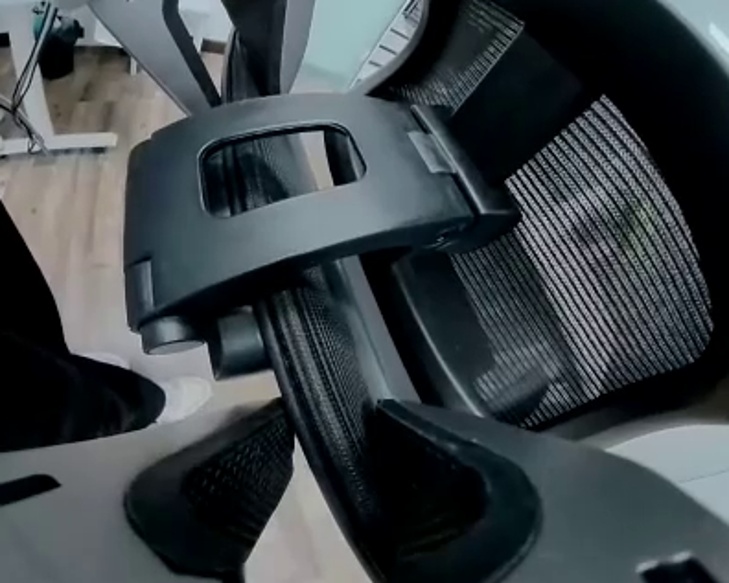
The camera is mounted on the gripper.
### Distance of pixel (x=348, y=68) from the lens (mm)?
1687 mm

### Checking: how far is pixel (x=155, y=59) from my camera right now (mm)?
78 mm

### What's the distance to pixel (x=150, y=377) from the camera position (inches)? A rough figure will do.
25 in

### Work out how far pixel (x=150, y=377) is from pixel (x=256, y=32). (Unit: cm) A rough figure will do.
86 cm

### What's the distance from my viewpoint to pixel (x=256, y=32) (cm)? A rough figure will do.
11 cm

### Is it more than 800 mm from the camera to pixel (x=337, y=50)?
yes

